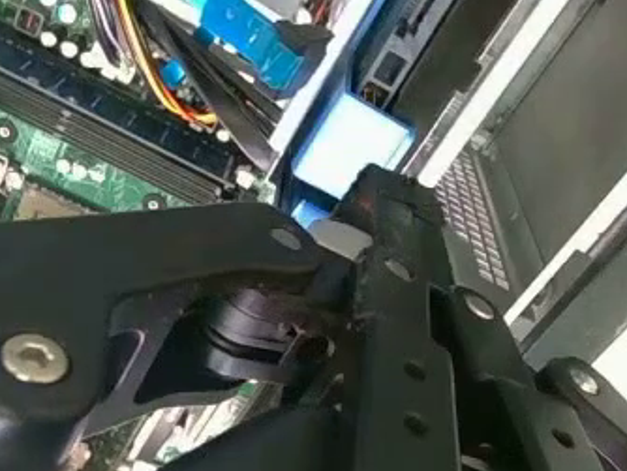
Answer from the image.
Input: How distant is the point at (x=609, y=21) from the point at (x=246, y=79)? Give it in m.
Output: 0.142 m or so.
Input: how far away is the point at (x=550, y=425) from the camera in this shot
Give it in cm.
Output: Approximately 9.3 cm.
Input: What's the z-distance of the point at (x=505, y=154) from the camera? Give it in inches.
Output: Close to 12.8 in.
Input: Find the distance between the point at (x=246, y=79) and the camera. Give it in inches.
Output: 11.1 in.
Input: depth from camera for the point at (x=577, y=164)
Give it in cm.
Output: It's roughly 25.8 cm from the lens.
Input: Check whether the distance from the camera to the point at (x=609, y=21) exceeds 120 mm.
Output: Yes
